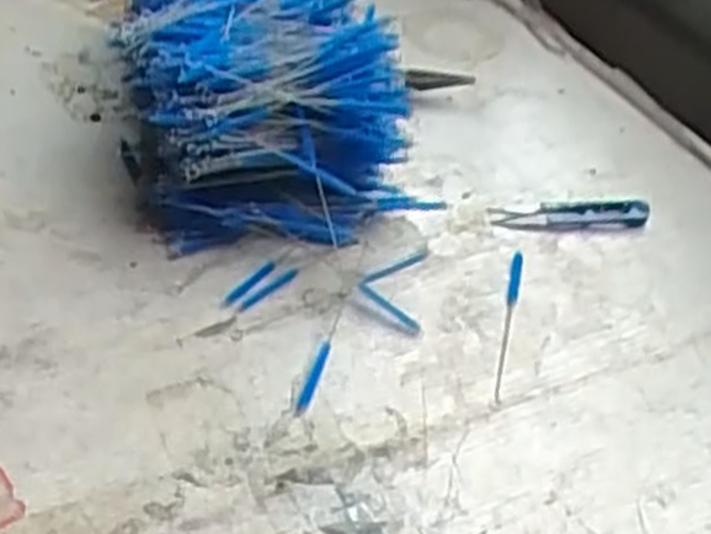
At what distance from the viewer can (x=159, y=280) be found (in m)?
0.60

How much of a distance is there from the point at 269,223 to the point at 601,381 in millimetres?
216

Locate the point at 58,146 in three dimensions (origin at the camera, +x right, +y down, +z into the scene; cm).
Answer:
(-20.6, -8.4, 68.5)

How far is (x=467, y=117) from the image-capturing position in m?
0.78

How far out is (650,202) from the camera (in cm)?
70.1

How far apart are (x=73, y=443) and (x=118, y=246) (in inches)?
5.95

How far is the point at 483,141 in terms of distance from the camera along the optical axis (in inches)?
29.65

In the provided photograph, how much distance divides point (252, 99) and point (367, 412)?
0.20 m

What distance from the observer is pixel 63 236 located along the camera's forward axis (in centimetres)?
61.8

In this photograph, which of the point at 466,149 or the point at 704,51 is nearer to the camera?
the point at 466,149

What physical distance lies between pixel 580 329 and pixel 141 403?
26.2 centimetres

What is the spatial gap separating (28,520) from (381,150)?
30.1 centimetres

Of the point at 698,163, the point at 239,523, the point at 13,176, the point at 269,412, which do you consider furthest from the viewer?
the point at 698,163

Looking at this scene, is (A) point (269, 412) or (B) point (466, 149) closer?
(A) point (269, 412)

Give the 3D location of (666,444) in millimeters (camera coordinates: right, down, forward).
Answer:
(165, 94, 547)

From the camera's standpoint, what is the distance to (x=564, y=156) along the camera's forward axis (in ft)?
2.43

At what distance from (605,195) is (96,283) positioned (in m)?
0.35

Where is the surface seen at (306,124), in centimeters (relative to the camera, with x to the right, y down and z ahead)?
(-3.0, -8.6, 60.5)

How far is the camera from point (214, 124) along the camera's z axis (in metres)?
0.59

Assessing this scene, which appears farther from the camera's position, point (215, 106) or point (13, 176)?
point (13, 176)

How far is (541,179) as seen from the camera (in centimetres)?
71.4

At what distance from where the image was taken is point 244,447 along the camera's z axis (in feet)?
1.68

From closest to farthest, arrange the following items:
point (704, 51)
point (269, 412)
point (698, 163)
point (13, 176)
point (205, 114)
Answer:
point (269, 412)
point (205, 114)
point (13, 176)
point (698, 163)
point (704, 51)
